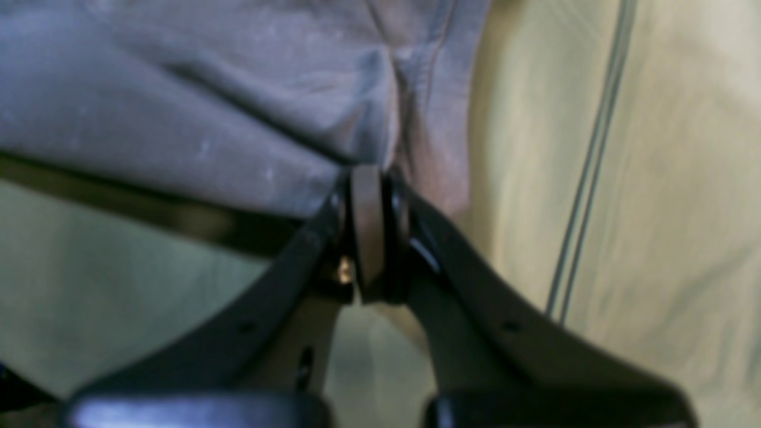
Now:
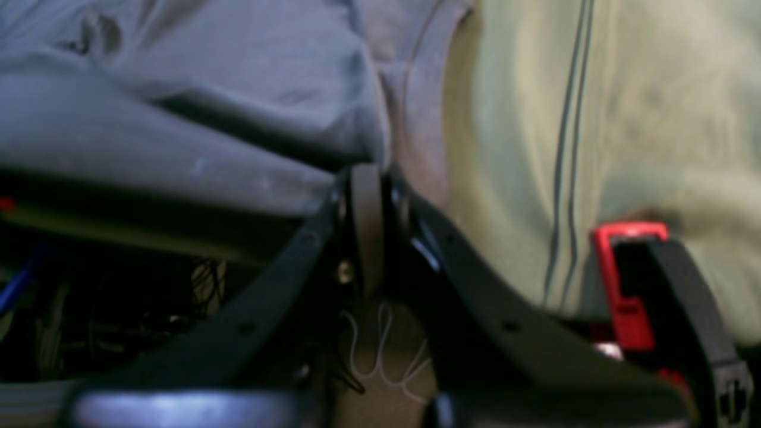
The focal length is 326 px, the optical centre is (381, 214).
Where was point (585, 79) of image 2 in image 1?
[575, 269]
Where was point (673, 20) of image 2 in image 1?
[691, 195]
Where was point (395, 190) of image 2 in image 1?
on the gripper
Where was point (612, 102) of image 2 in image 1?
[601, 304]
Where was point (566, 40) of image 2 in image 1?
[560, 210]
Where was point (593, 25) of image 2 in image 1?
[595, 192]
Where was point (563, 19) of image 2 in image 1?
[560, 179]
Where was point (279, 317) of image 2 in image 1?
on the gripper
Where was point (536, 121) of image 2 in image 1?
hidden
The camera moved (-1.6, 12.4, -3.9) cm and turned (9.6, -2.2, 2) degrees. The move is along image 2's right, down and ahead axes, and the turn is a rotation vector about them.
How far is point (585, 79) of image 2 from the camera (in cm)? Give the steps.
Match in image 1: (575, 269)
Lens distortion: small
Corrected for the turn = (575, 269) rotated by (-9.6, 2.2, -2) degrees = (604, 322)
Disparity in y = 322 − 79 = 243 px
Pixels from centre = 322 − 214 = 108 px
Depth = (focal length × move down − pixels from centre × move ahead) ÷ disparity = (326 × 12.4 − 108 × (-3.9)) ÷ 243 = (4042.4 − (-421.2)) ÷ 243 = 4463.6 ÷ 243 = 18.4 cm
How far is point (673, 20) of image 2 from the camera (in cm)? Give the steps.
Match in image 1: (691, 195)
Lens distortion: small
Corrected for the turn = (691, 195) rotated by (-9.6, 2.2, -2) degrees = (716, 239)
Disparity in y = 239 − 20 = 219 px
Pixels from centre = 239 − 214 = 25 px
Depth = (focal length × move down − pixels from centre × move ahead) ÷ disparity = (326 × 12.4 − 25 × (-3.9)) ÷ 219 = (4042.4 − (-97.5)) ÷ 219 = 4139.9 ÷ 219 = 18.9 cm
